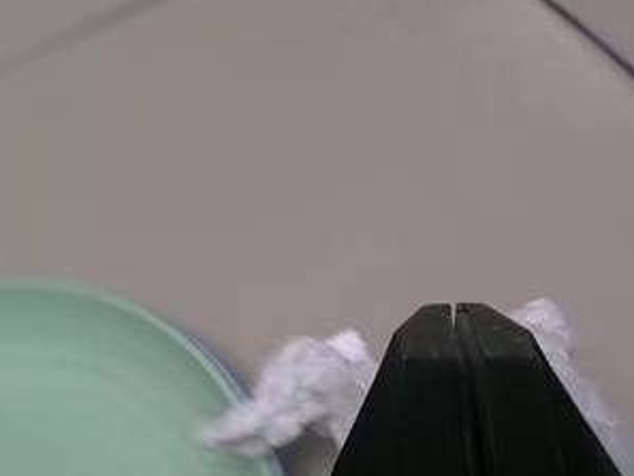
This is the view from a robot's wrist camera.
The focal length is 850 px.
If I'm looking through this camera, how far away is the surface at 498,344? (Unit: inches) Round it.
4 in.
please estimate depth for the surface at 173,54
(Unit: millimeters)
348 mm.
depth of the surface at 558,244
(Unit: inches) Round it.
9 in.
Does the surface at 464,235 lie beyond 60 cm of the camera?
No.
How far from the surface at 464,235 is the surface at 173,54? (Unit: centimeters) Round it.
16 cm.
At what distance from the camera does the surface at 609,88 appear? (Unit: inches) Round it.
11 in.
